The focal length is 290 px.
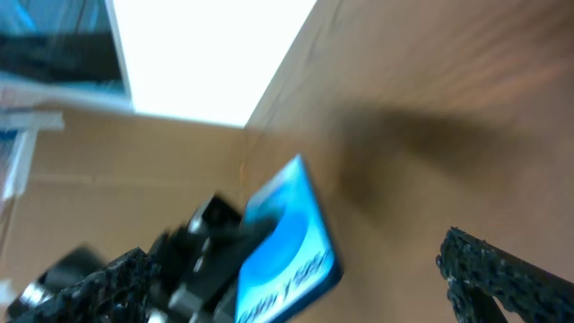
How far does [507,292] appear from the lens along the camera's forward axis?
0.217 ft

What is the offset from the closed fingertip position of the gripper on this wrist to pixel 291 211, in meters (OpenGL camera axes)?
(0.005, -0.001, -0.107)

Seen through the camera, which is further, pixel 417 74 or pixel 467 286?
pixel 417 74

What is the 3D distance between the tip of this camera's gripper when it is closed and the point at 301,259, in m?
0.069

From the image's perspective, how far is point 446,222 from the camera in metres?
0.238

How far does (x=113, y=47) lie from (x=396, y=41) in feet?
2.202

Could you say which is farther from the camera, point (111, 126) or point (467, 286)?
point (111, 126)

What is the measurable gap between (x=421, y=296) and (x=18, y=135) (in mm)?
961

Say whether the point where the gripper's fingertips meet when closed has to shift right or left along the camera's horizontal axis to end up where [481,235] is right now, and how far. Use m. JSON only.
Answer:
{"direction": "right", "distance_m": 0.143}

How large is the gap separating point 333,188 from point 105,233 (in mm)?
646

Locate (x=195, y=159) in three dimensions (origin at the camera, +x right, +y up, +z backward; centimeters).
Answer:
(-27.1, 0.2, -88.4)

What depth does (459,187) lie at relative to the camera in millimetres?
229

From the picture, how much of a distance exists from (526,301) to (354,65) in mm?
364

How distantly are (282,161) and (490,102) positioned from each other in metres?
0.434

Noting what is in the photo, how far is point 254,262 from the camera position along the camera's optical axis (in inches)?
7.61

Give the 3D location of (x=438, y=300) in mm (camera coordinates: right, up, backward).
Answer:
(127, -116, -238)

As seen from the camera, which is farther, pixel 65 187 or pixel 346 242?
pixel 65 187

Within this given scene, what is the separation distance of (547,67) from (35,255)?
37.70 inches

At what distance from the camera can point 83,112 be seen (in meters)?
0.809

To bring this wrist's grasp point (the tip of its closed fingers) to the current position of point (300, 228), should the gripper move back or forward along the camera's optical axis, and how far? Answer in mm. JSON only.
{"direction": "forward", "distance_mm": 86}

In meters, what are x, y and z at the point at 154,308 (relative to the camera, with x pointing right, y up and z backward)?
(-0.091, -0.104, -0.202)

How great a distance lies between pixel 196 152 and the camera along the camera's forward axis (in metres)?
0.892

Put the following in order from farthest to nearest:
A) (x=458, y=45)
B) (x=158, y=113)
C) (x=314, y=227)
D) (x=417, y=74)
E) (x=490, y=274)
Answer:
(x=158, y=113) → (x=417, y=74) → (x=458, y=45) → (x=314, y=227) → (x=490, y=274)

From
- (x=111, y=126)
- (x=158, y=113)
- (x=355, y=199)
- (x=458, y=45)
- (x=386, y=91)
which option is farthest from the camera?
(x=158, y=113)

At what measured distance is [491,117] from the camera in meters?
0.210

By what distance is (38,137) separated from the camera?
2.479ft

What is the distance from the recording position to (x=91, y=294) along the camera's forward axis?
2.70 inches
